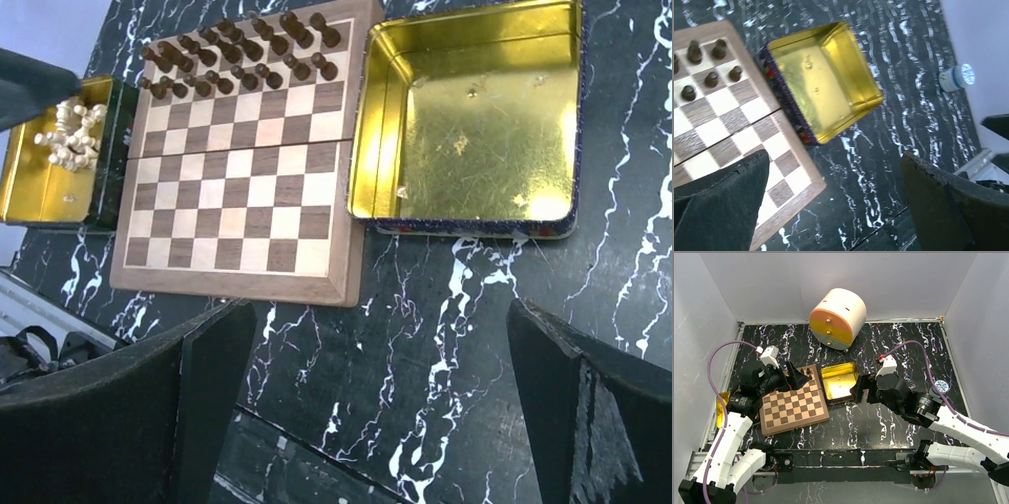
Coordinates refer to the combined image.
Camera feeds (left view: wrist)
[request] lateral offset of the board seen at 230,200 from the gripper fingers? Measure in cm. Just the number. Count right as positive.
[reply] -15.6
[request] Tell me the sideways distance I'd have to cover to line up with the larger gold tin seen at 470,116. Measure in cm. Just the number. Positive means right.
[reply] 7.0
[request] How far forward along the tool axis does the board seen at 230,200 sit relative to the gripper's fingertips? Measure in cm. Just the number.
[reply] 24.5
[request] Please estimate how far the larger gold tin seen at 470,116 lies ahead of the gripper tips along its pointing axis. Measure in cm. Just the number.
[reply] 25.5
